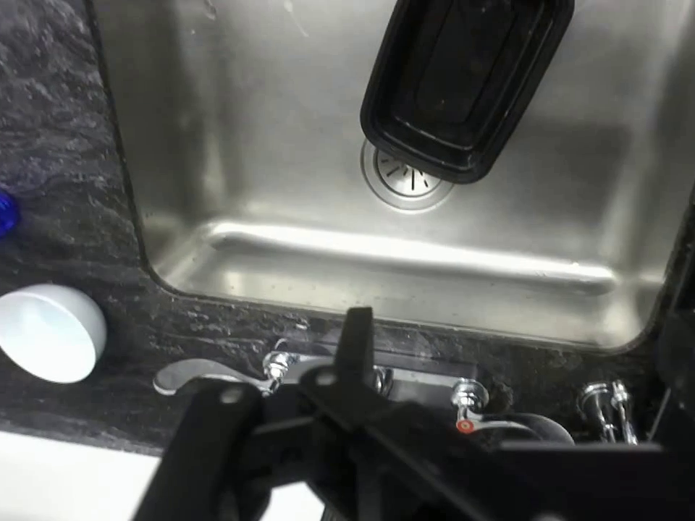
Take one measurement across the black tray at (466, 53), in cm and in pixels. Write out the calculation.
Physical size ≈ 16.3 cm
Edges: (385, 32), (529, 100)
Size in pixels = √((529 − 385)² + (100 − 32)²) = 159 px
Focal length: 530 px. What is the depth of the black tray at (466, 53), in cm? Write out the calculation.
Distance from the camera = focal length × physical size / size in pixels = 530 × 16.3 / 159 = 54.3 cm
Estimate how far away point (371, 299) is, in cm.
62.5
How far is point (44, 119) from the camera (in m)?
0.525
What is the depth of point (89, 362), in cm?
62.5
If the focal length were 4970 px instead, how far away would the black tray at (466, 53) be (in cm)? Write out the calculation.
Distance from the camera = focal length × physical size / size in pixels = 4970 × 16.3 / 159 = 509.5 cm
